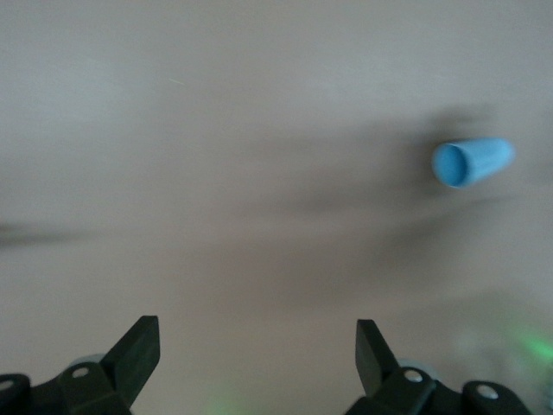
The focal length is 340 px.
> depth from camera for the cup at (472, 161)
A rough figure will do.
The depth is 54 centimeters.
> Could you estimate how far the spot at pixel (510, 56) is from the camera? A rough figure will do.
Estimated at 59 centimeters.
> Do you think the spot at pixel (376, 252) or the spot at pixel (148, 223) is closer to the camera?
I'd say the spot at pixel (148, 223).
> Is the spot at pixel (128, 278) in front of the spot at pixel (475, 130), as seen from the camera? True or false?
true
